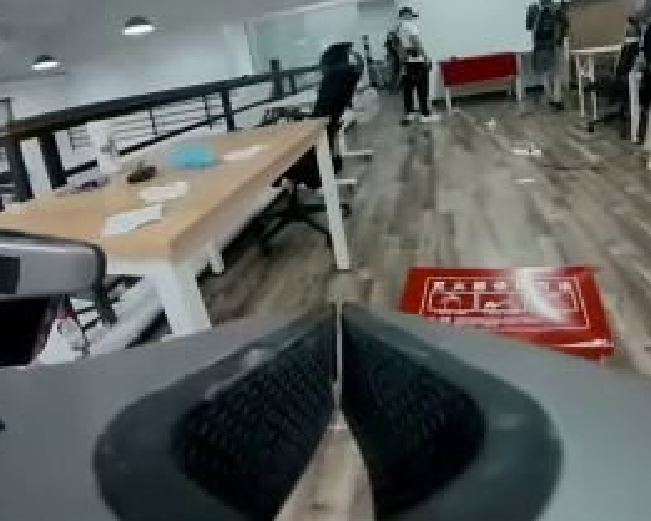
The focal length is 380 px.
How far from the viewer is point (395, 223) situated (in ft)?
7.448

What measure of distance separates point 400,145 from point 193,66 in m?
3.723

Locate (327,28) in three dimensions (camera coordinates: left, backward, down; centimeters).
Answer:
(-1.6, -526.4, -368.2)

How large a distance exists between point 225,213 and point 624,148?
312.7 centimetres

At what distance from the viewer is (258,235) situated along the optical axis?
2444mm

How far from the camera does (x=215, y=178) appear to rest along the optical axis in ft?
3.007

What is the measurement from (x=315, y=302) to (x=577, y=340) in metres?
1.253

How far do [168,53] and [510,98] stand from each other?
5.536 meters

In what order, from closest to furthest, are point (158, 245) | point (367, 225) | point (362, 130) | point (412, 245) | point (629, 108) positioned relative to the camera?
point (158, 245) < point (412, 245) < point (367, 225) < point (629, 108) < point (362, 130)

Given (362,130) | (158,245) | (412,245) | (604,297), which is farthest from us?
(362,130)

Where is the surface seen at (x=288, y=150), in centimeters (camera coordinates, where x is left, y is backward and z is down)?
(11.6, -110.6, -32.4)

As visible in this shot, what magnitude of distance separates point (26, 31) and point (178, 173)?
7021 mm

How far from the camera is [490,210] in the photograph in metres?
2.143

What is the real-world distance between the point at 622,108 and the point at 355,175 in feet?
8.661

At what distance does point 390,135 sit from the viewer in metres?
4.336

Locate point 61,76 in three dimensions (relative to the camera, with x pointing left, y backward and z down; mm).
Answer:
(4620, -5170, -2782)

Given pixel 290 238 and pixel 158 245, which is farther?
pixel 290 238

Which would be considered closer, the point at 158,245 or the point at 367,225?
the point at 158,245

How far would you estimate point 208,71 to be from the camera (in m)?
5.251

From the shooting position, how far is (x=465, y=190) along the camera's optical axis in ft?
8.104

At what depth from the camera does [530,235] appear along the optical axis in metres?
1.810

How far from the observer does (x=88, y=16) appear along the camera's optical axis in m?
4.820

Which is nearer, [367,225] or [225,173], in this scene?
[225,173]
